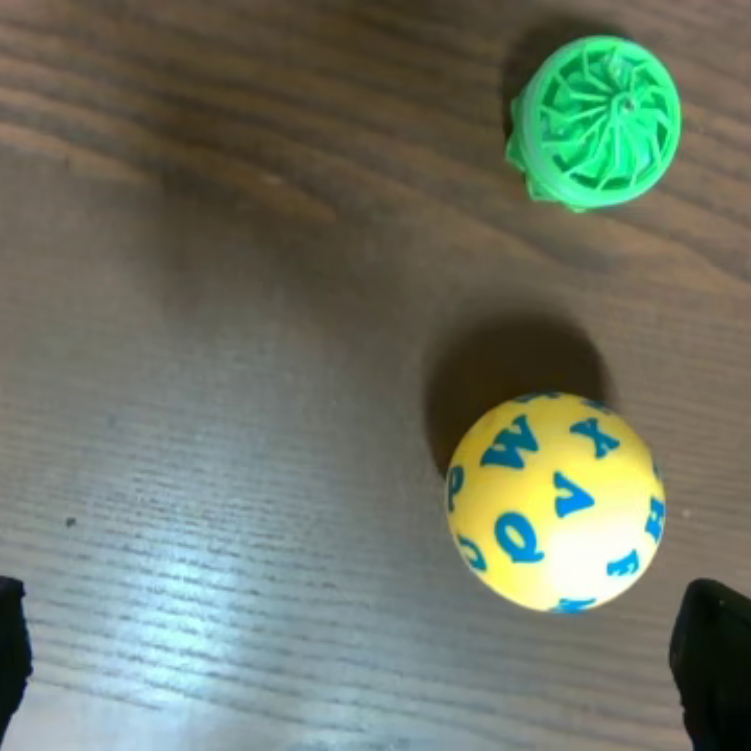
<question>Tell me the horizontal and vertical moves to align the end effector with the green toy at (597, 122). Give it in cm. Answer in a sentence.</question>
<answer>In the plane normal to the approach direction, the tool must move to align with the green toy at (597, 122) by 7.9 centimetres right and 5.1 centimetres up.</answer>
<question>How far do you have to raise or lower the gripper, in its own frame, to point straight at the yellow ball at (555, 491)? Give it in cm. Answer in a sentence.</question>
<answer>The TCP, moving up or down in the gripper frame to center on the yellow ball at (555, 491), needs to go 3.5 centimetres down.</answer>
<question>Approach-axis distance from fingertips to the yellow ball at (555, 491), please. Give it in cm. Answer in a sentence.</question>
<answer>The forward distance from the fingertips along the gripper's pointing direction to the yellow ball at (555, 491) is 7.9 centimetres.</answer>
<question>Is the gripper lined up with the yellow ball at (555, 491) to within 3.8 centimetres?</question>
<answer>no</answer>
